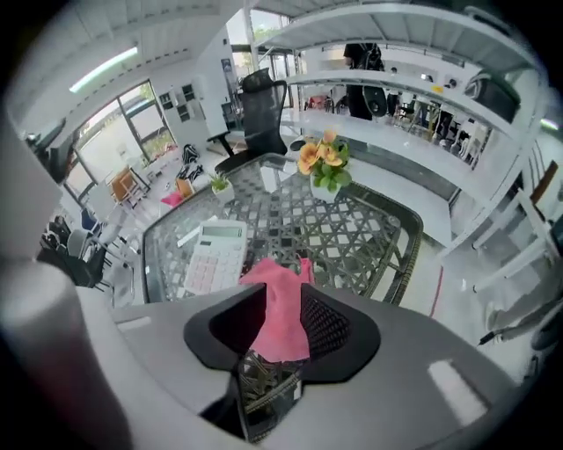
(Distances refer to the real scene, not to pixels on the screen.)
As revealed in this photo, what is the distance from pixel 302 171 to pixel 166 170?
13.107ft

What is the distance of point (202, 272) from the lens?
0.219 metres

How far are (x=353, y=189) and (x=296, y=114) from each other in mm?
1474

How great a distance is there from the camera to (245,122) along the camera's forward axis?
1063 mm

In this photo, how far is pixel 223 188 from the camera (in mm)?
348

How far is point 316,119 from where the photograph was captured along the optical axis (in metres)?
1.090

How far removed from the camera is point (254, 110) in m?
0.951

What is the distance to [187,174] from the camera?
59.58 inches

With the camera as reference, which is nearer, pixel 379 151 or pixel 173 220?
pixel 173 220

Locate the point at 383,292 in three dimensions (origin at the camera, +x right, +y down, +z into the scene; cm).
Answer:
(17.2, 12.4, 17.8)

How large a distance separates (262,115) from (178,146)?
3.106 metres

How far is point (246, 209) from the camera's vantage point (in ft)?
1.189

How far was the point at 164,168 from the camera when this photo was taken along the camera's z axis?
257.8cm

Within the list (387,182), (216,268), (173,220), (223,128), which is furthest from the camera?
(223,128)

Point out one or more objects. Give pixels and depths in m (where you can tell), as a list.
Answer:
- calculator (214, 256): 0.235 m
- cloth (278, 286)

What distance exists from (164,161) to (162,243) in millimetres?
3730

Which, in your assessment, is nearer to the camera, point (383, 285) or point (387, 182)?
point (383, 285)

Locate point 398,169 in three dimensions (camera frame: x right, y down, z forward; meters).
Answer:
(1.212, -0.530, 1.064)
